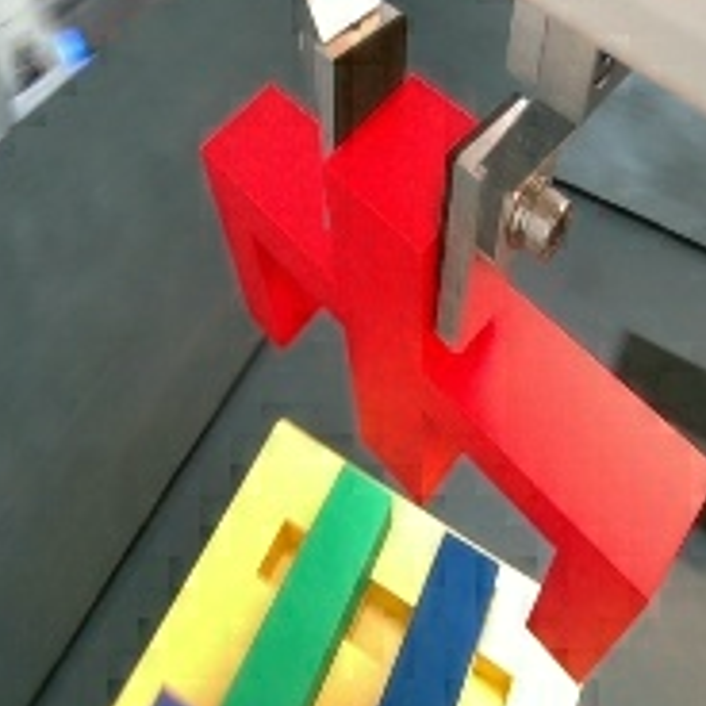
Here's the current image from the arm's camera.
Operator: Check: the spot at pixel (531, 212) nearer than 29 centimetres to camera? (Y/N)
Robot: Y
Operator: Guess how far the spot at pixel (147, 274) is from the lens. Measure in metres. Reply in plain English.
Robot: From where the picture was taken, the spot at pixel (147, 274) is about 0.462 metres away.
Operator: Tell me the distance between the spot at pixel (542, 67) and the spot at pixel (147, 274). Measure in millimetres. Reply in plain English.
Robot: The real-world distance between the spot at pixel (542, 67) and the spot at pixel (147, 274) is approximately 404 millimetres.
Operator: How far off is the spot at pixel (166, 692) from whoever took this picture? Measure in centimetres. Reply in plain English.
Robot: Seen from the camera, the spot at pixel (166, 692) lies at a depth of 30.0 centimetres.
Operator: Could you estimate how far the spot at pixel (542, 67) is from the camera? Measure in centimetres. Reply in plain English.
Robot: The camera sees the spot at pixel (542, 67) at a depth of 10.4 centimetres.
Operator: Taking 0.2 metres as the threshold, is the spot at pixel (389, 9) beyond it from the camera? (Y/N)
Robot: N
